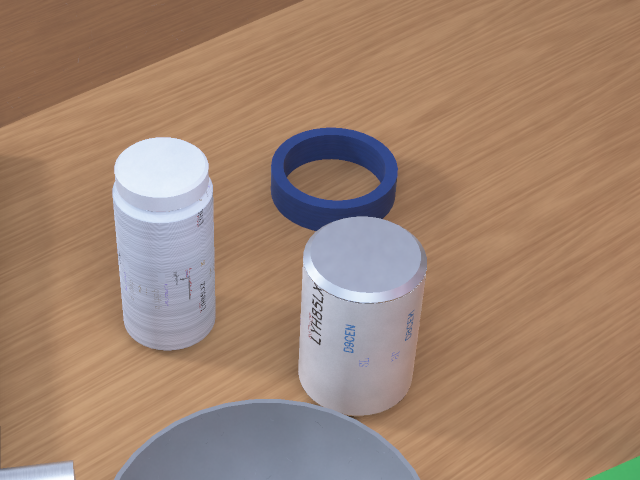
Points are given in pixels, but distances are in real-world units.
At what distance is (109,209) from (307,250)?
235 mm

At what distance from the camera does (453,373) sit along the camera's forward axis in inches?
33.80

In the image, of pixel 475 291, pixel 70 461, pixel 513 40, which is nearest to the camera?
pixel 70 461

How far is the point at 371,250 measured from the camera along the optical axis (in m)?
0.781

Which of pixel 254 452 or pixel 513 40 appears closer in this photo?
pixel 254 452

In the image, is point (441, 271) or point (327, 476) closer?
point (327, 476)

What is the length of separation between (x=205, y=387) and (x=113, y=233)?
0.529 feet

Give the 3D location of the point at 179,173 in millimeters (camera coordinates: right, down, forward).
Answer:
(-84, -40, 782)

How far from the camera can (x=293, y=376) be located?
851mm

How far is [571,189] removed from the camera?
100.0cm

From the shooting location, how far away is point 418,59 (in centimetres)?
111.8

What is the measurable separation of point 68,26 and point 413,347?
194.9 cm

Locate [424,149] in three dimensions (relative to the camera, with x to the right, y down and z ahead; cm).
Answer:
(8.2, -7.1, 102.9)

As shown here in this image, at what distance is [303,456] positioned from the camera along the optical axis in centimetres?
77.8

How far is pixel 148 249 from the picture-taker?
79.5 centimetres

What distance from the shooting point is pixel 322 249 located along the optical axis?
780 millimetres

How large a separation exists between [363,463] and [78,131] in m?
0.402
